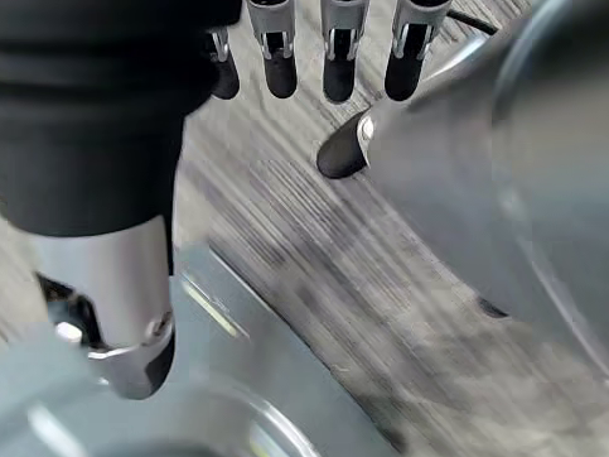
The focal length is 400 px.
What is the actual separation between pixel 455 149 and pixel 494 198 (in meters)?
0.033

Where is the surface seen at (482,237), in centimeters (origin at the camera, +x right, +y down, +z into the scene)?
(6.8, 0.4, 15.1)

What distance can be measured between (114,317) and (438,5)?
0.105 m

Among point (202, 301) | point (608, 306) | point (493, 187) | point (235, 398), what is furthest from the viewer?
point (202, 301)

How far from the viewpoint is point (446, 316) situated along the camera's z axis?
0.608 metres

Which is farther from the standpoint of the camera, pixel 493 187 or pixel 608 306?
pixel 493 187

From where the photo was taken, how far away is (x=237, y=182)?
0.610 m

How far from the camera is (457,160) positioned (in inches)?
6.25

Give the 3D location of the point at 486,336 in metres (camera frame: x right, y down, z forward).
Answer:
(0.281, 0.167, 0.608)

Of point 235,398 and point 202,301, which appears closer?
point 235,398

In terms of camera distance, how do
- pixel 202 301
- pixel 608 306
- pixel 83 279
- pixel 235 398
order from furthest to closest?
pixel 202 301 > pixel 235 398 > pixel 608 306 > pixel 83 279

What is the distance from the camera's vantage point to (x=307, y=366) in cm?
62.1

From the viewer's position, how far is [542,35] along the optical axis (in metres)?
0.109

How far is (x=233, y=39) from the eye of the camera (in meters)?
0.567

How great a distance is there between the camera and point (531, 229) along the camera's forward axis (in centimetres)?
12.0

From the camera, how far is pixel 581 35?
94mm

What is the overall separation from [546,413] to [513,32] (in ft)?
2.288

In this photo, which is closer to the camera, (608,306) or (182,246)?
(608,306)

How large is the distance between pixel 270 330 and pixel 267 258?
11.2cm

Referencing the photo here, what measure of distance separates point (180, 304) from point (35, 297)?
321mm

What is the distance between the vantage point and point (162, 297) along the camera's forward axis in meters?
0.076

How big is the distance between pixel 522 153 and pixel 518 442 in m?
0.723

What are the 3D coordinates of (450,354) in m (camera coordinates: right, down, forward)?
(0.233, 0.200, 0.625)
